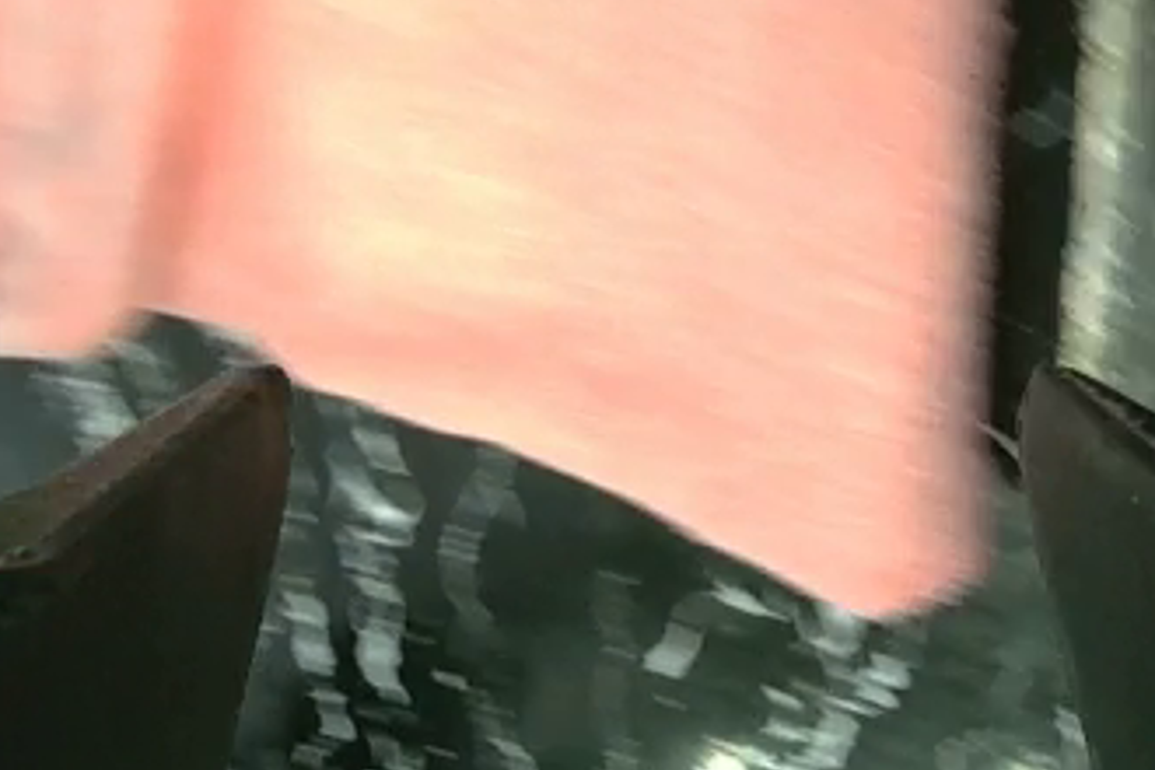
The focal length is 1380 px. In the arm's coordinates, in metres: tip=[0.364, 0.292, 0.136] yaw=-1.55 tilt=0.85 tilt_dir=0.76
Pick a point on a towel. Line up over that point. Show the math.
Towel: pixel (463, 1)
Where the gripper would land: (1082, 179)
Offset right in the image ≈ -0.141 m
Offset up in the image ≈ 0.024 m
Image right, in the arm's axes = (cos(yaw), sin(yaw)) = (cos(-1.55), sin(-1.55)) = (0.021, -1.000)
Image up, in the arm's axes = (-sin(yaw), cos(yaw)) = (1.000, 0.021)
Move = offset right × image right + offset up × image up = -0.141 × (0.021, -1.000) + 0.024 × (1.000, 0.021) = (0.021, 0.142) m
Goal = tip + move = (0.364, 0.292) + (0.021, 0.142) = (0.385, 0.434) m
Length of the move = √(0.021² + 0.142²) = 0.144 m
Lined up before the move (within 0.02 m)? 0.144 ≥ 0.02, so no
